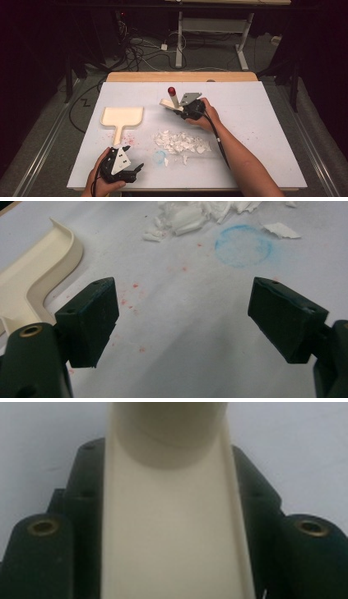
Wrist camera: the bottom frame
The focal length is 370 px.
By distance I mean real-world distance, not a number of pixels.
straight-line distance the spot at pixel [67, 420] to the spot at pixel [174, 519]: 10.7 cm
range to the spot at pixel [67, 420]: 16.5 cm
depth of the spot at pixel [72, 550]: 6.6 cm
